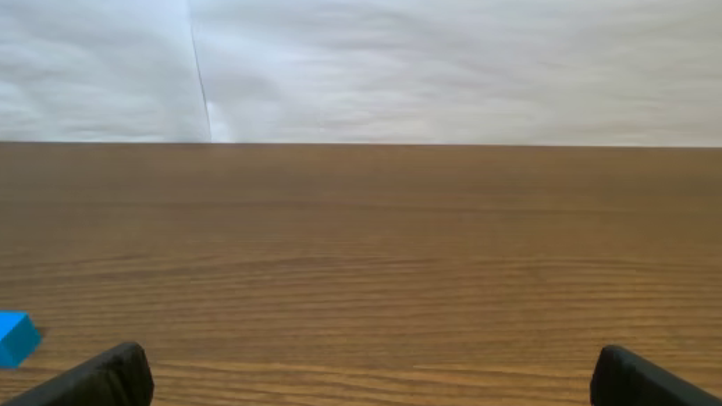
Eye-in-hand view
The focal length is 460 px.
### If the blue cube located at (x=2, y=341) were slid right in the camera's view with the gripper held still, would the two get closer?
yes

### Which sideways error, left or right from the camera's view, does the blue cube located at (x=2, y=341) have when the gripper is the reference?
left

